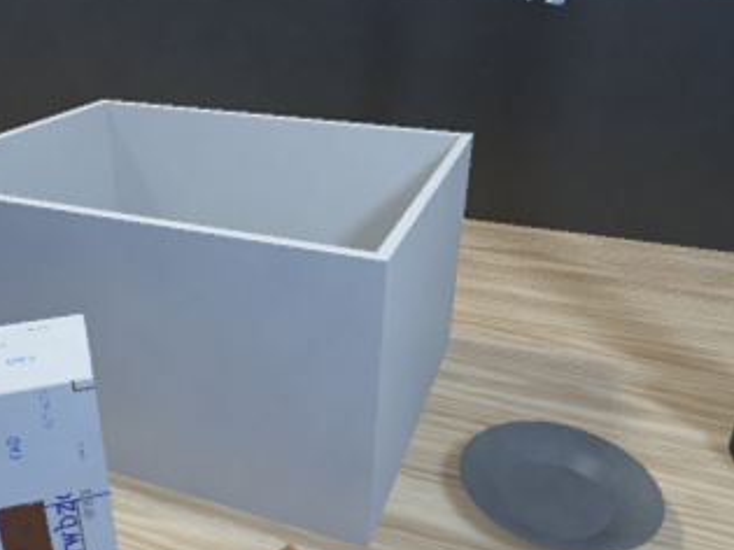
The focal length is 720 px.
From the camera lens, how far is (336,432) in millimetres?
467

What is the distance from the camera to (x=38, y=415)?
0.327 m

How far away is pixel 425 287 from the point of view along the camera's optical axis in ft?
1.809

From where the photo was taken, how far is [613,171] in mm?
1012

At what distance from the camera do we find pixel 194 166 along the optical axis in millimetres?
753

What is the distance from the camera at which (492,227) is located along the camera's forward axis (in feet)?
3.505

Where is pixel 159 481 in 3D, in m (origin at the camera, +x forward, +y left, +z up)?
(0.537, 0.162, -0.158)

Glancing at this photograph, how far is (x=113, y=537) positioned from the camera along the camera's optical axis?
37.4 cm

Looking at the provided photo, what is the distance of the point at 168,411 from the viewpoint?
1.652ft

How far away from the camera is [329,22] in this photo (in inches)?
40.33
